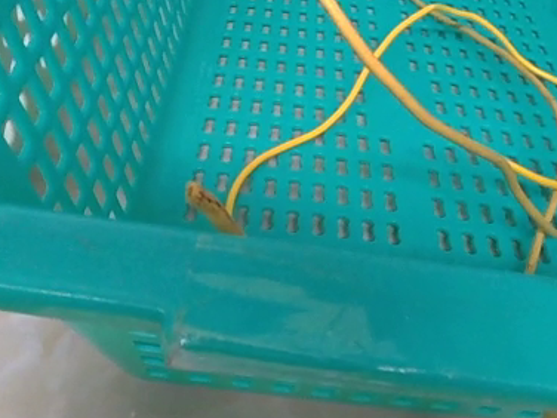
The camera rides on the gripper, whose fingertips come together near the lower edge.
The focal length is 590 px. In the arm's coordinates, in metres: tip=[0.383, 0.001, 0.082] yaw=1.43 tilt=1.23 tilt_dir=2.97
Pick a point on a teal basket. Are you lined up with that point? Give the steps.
Teal basket: at (227, 269)
Going straight down, the gripper lands at: (260, 405)
Gap right in the picture ≈ -0.007 m
Gap up in the picture ≈ 0.000 m
Picture right, in the arm's axes = (cos(yaw), sin(yaw)) = (cos(1.43), sin(1.43)) = (0.140, 0.990)
Picture up, in the arm's axes = (-sin(yaw), cos(yaw)) = (-0.990, 0.140)
Move = gap right × picture right + gap up × picture up = -0.007 × (0.140, 0.990) + 0.000 × (-0.990, 0.140) = (-0.001, -0.007) m
Goal = tip + move = (0.383, 0.001) + (-0.001, -0.007) = (0.382, -0.006) m
Length of the move = √((-0.001)² + (-0.007)²) = 0.007 m
Lined up (within 0.02 m)? 0.007 < 0.02, so yes
